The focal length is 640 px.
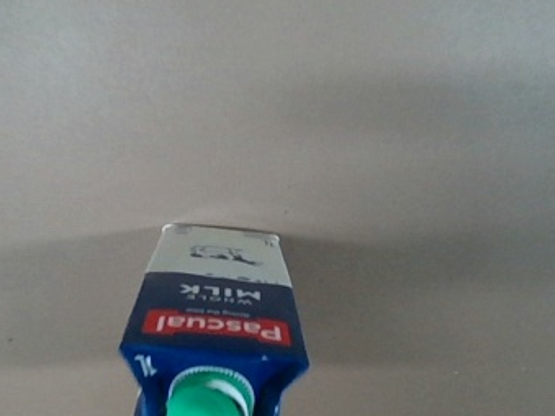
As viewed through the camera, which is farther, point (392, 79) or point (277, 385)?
point (392, 79)

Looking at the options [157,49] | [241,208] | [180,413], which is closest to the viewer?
[180,413]

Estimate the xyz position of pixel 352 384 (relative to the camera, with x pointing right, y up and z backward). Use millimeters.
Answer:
(52, -123, -444)

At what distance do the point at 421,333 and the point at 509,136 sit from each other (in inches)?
5.49

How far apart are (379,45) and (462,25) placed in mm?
50

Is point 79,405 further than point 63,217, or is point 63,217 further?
point 79,405

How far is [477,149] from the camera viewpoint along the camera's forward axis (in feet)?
1.365

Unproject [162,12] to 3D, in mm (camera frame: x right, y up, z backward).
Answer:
(-69, 116, -381)

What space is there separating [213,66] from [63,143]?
0.105 m

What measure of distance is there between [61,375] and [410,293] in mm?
246

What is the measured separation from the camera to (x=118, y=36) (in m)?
0.381

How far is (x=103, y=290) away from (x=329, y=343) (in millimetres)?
158

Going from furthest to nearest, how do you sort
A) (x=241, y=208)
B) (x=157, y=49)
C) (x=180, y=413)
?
(x=241, y=208) > (x=157, y=49) > (x=180, y=413)

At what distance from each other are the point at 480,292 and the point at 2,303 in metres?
0.322

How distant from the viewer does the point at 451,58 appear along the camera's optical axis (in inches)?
15.85

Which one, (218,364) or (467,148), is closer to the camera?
(218,364)

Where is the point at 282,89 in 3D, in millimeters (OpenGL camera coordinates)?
(2, 72, -397)

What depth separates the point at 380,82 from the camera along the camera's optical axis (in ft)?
1.318

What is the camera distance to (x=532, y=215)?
0.429m

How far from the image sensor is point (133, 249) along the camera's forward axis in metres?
0.409

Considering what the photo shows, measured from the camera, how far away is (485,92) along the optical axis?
1.342 ft

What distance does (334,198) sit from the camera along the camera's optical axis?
0.414 m

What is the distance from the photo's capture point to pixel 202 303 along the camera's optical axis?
268mm
